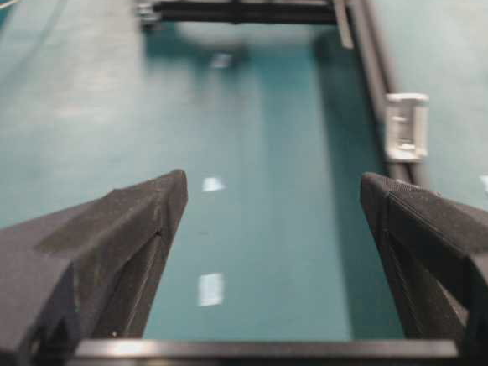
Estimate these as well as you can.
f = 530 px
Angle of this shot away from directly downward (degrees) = 40
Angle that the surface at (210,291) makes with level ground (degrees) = 1
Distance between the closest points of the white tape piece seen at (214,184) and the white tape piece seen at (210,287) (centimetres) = 5.8
